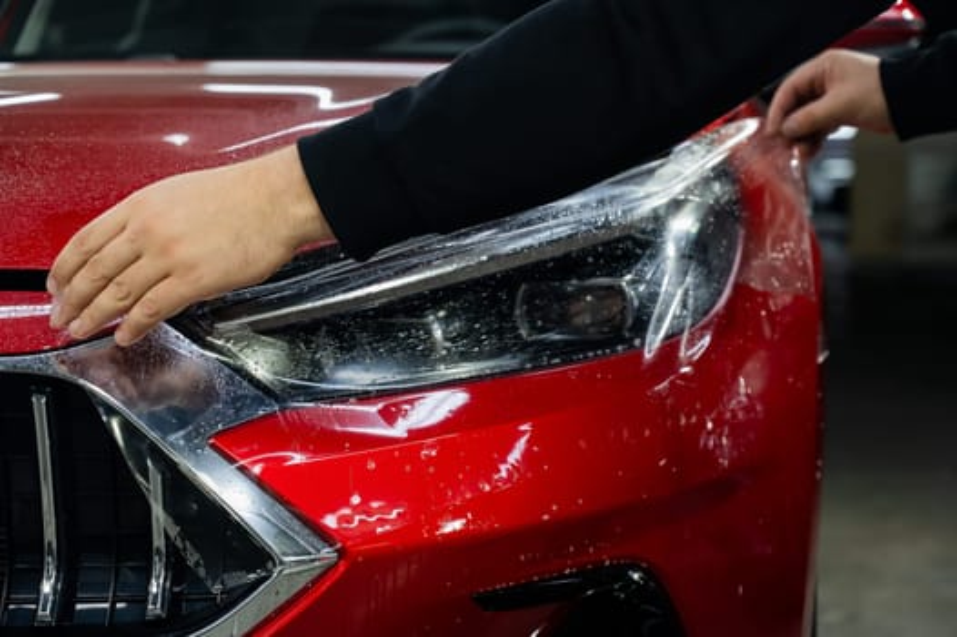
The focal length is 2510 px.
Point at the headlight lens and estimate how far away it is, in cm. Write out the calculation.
Pixel: (495, 290)
Edges: (222, 355), (735, 224)
Span in the image = sqrt((735 - 222)**2 + (355 - 224)**2) = 529 px
Physical span ~ 40.7 cm
Depth = focal length * physical span / span in the image = 2510 * 40.7 / 529 = 193.1 cm
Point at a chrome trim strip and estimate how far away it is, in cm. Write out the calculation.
Pixel: (46, 514)
Edges: (42, 394), (50, 625)
Span in the image = sqrt((50 - 42)**2 + (625 - 394)**2) = 231 px
Physical span ~ 16.9 cm
Depth = focal length * physical span / span in the image = 2510 * 16.9 / 231 = 183.6 cm
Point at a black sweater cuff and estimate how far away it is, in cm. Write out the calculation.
Pixel: (357, 188)
Edges: (328, 130), (388, 244)
Span in the image = sqrt((388 - 328)**2 + (244 - 130)**2) = 129 px
Physical span ~ 8.5 cm
Depth = focal length * physical span / span in the image = 2510 * 8.5 / 129 = 165.4 cm
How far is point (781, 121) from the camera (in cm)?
238.6
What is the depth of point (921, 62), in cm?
222.7
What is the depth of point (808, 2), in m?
1.64
